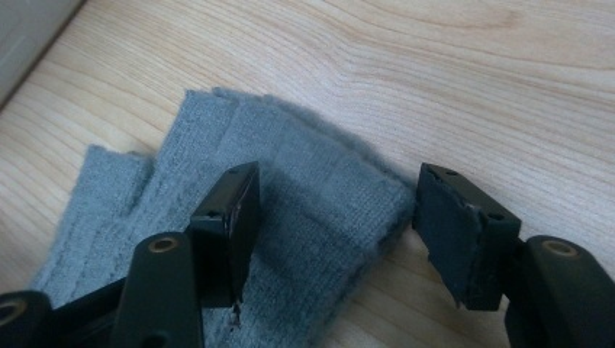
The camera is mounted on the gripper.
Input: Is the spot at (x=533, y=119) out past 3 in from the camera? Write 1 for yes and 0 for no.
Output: 1
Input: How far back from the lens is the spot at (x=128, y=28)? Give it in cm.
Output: 16.6 cm from the camera.
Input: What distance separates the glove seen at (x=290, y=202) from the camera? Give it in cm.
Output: The camera is 9.3 cm from the glove seen at (x=290, y=202).
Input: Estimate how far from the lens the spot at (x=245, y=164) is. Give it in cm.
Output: It's 9.5 cm away.
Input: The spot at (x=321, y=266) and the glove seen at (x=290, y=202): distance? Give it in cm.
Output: ~2.0 cm
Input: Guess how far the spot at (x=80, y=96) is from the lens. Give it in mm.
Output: Roughly 159 mm from the viewpoint.
